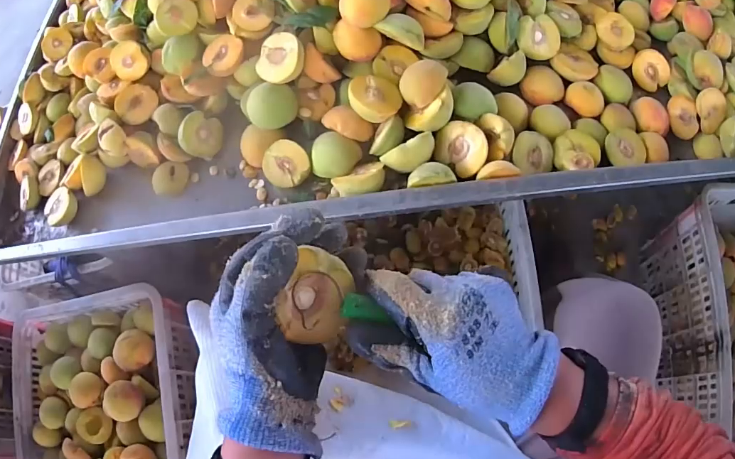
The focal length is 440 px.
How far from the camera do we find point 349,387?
18.28 inches

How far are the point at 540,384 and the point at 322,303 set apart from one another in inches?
5.86

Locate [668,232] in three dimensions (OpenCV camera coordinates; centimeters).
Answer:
(60.0, -0.2, 70.6)

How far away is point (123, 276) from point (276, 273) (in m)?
0.673

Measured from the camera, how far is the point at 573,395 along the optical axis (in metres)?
0.242

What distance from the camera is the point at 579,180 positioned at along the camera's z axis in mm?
463

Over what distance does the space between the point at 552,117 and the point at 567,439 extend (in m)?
0.412

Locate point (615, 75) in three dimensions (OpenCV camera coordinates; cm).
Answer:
(37.1, -21.7, 53.0)

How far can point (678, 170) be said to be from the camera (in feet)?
1.524

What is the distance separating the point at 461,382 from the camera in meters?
0.246

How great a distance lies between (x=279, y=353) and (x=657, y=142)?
552 mm

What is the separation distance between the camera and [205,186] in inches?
21.89

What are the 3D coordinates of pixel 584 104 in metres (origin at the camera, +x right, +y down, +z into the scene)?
(0.297, -0.163, 0.515)

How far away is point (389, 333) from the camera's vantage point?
259 mm

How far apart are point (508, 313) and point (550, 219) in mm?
722

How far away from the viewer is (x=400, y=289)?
256 millimetres

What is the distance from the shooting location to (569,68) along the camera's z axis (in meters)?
0.526
